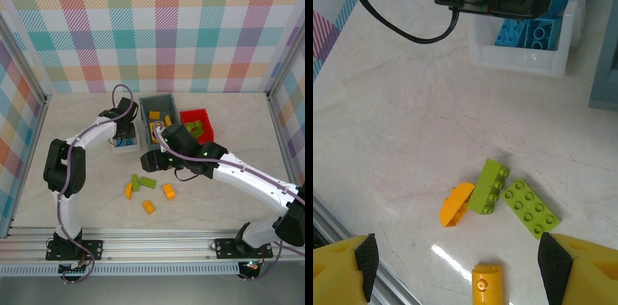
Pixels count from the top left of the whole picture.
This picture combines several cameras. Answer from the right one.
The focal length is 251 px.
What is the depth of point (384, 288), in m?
0.355
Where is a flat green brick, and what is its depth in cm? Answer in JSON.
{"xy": [531, 208], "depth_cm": 27.3}
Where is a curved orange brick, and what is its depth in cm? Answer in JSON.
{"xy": [457, 204], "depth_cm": 29.9}
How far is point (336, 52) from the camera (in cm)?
52.6
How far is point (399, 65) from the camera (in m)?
0.436
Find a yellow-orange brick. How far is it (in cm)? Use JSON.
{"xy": [486, 286], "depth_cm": 26.6}
